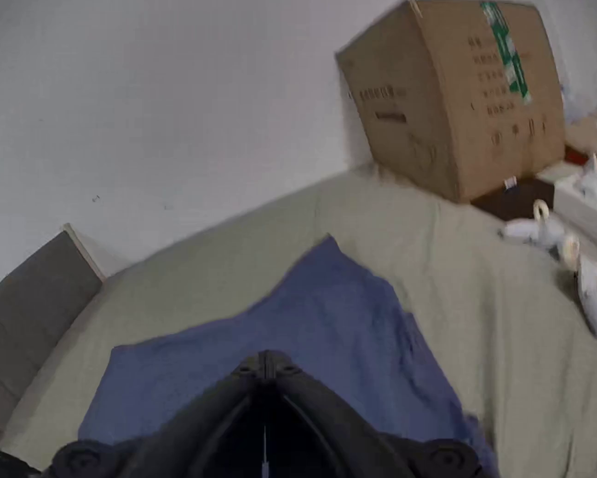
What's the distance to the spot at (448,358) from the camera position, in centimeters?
28.5 centimeters
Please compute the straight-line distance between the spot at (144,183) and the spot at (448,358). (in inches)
47.7 inches
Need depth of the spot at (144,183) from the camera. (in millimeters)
1011 millimeters
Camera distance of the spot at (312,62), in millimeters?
908 millimeters
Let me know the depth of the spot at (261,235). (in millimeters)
833 millimeters
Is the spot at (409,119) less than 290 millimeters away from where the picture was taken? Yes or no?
no
